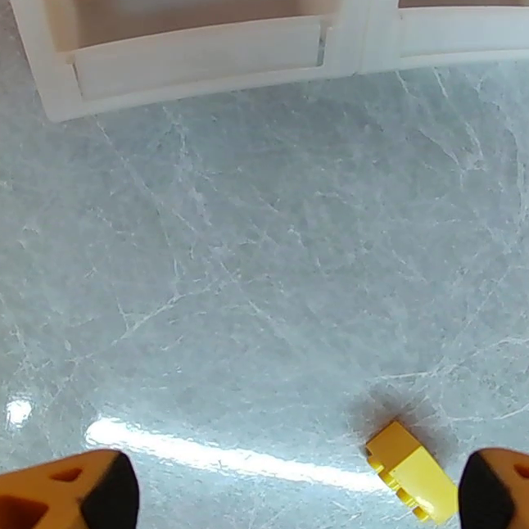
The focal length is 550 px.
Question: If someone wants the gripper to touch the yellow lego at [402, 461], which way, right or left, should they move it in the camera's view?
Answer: right

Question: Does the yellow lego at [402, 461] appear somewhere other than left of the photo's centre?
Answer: yes

